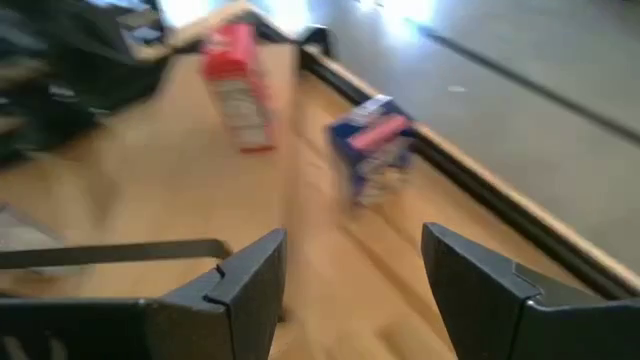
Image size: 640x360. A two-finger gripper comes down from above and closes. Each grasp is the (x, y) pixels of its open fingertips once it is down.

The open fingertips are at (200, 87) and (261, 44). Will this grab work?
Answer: Yes

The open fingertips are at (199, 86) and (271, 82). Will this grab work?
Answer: Yes

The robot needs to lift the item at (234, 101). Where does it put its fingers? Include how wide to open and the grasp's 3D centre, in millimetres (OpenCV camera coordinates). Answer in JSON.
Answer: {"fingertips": [[198, 75], [275, 61]], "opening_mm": 81, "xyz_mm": [-92, -115, 334]}

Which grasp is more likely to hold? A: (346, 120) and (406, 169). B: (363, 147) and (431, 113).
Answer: A

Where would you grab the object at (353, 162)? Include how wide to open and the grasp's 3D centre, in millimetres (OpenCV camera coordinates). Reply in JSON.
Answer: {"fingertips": [[324, 153], [419, 149]], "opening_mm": 90, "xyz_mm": [43, -27, 311]}

